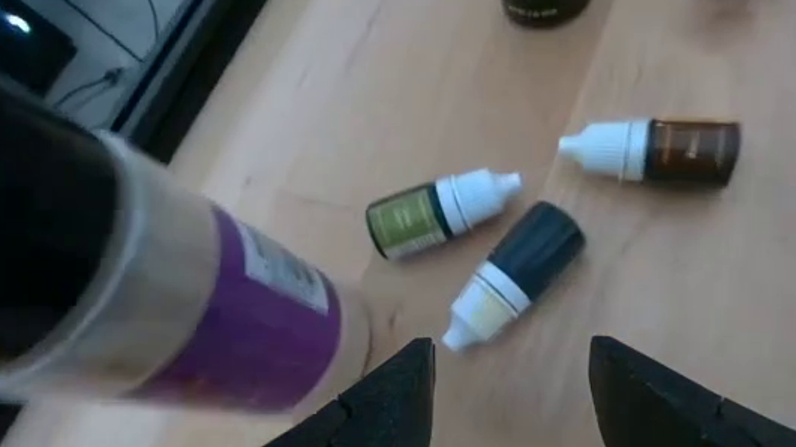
* **lateral move to align with the purple-labelled container located at (228, 312) (cm):** left 5.6
* **Wrist camera up/down from the gripper axis toward the purple-labelled container located at (228, 312):** up
